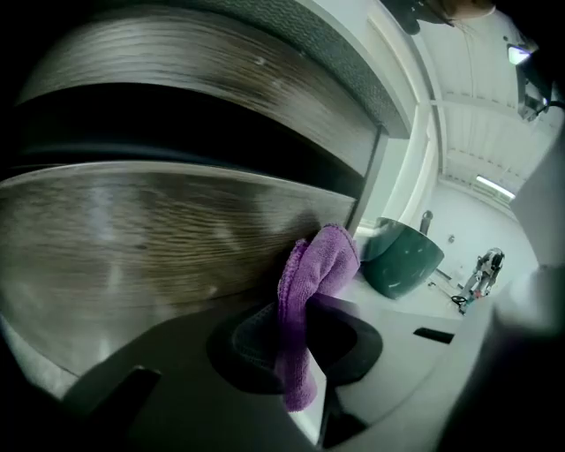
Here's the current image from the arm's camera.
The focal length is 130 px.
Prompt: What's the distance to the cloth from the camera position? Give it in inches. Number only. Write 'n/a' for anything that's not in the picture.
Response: 3.4

